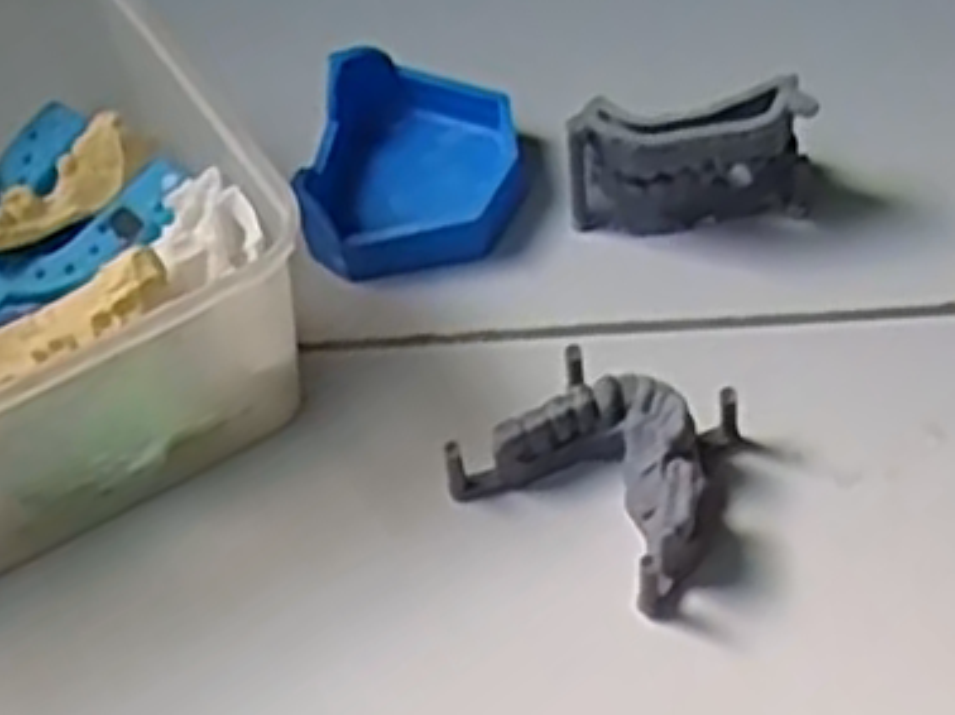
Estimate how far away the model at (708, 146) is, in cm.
44.9
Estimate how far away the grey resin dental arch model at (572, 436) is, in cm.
39.6
